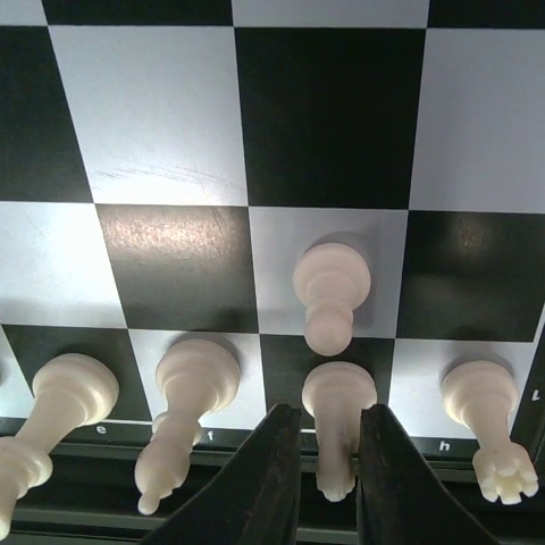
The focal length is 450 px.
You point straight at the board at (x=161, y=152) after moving 33 mm left and 56 mm up.
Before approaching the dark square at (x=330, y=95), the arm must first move 1 mm left and 66 mm up.
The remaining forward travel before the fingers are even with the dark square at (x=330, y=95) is 12 mm.
